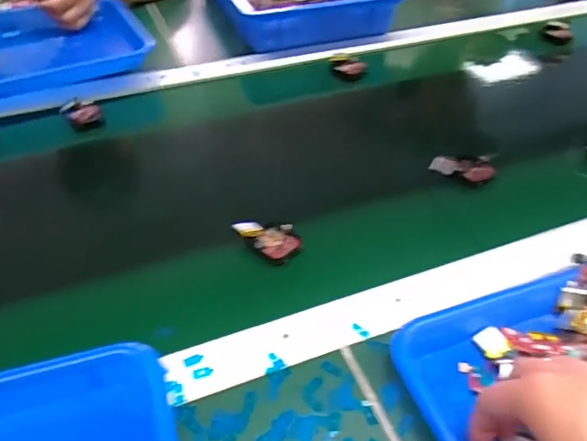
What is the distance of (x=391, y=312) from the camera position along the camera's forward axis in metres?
0.408

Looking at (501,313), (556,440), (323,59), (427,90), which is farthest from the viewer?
(427,90)

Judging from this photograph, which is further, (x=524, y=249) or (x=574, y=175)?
(x=574, y=175)

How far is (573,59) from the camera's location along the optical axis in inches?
47.47

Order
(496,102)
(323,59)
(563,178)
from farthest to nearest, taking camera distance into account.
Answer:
(496,102) → (323,59) → (563,178)

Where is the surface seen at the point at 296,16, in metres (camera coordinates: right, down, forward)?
(0.004, -0.284, 0.710)

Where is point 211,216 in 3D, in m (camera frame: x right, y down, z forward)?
(-0.234, -0.012, 1.459)

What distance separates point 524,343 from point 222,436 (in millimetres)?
226

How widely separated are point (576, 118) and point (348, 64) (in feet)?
2.791

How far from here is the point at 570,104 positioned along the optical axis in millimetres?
1261

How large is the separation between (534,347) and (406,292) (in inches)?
4.02

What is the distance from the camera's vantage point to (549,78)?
124.7 cm

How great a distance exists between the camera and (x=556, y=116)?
1283 mm

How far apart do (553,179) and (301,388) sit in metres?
0.382

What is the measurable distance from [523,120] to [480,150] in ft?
0.877

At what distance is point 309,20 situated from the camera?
0.714 meters

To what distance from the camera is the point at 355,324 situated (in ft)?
1.313

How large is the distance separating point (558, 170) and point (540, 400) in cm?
38.2

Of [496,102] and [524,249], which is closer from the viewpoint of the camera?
[524,249]

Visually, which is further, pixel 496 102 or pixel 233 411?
pixel 496 102

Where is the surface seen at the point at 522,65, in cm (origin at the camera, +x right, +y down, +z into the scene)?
(64.2, -43.4, 143.1)

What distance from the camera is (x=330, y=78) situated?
70.2 cm

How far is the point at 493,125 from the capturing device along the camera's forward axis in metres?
1.355
